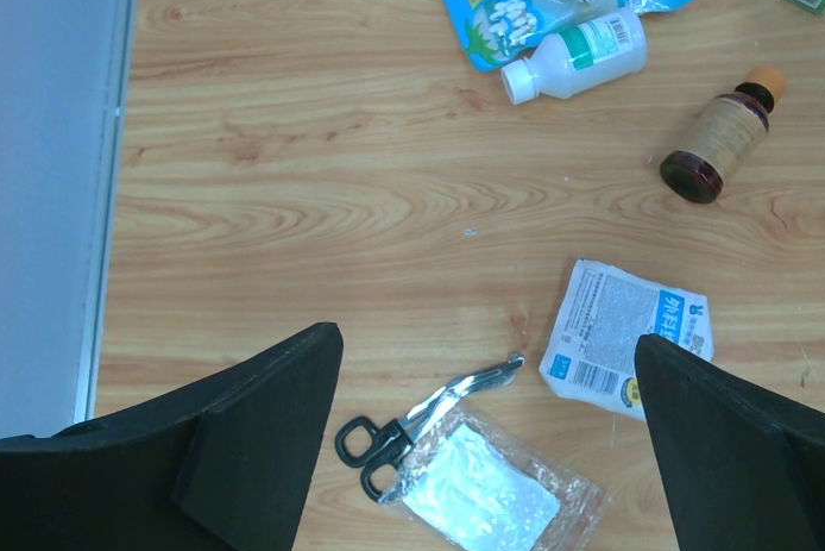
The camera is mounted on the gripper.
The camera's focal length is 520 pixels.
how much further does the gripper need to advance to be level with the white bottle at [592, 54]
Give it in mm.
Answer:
Around 264 millimetres to go.
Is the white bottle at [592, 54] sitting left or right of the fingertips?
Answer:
My answer: right.
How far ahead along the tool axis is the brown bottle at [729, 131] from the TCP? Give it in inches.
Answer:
8.3 inches along the approach axis.
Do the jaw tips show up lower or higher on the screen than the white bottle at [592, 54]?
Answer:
The jaw tips are lower in the image.
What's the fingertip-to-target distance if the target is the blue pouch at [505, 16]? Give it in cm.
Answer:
approx 32.3 centimetres
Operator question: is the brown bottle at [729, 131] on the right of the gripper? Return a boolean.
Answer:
true
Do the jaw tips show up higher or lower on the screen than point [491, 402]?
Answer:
In the shot, the jaw tips appear higher than point [491, 402].
